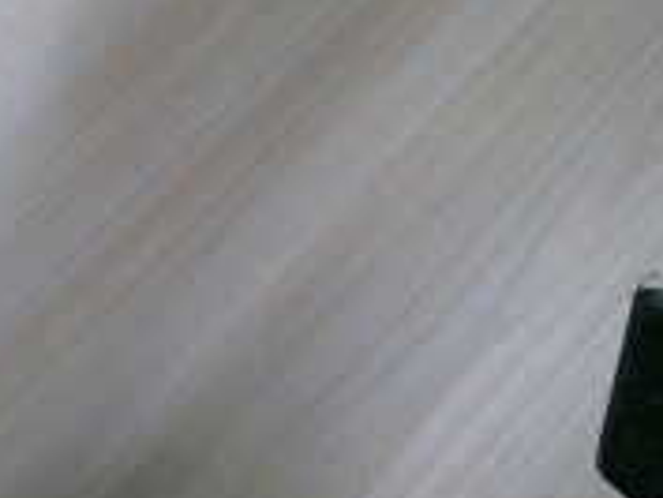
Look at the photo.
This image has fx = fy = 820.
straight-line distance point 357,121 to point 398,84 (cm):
1.3
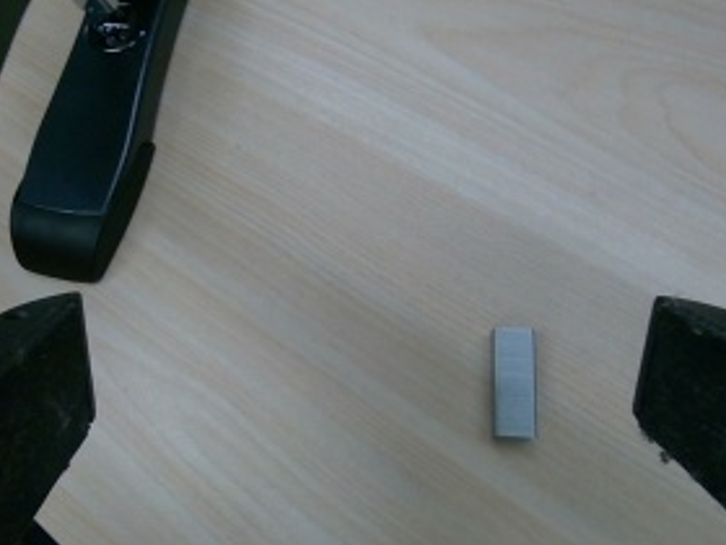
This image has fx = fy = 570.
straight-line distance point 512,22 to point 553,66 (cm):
2.5
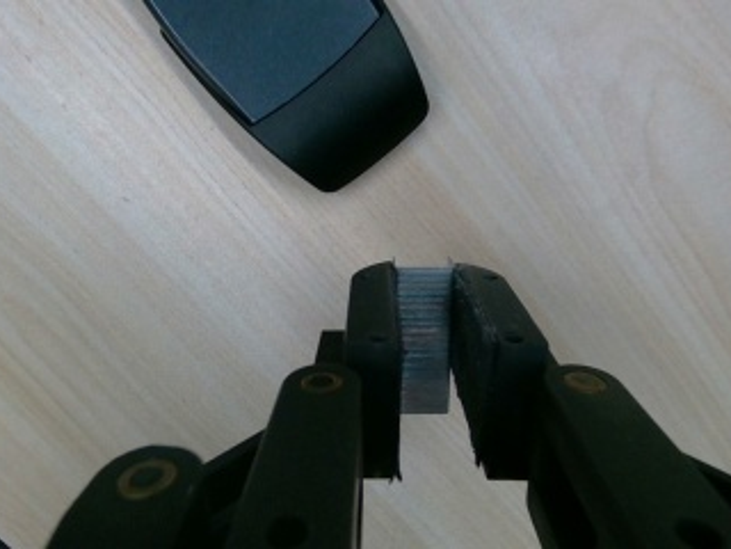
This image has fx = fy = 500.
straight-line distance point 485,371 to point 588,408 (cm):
1.6
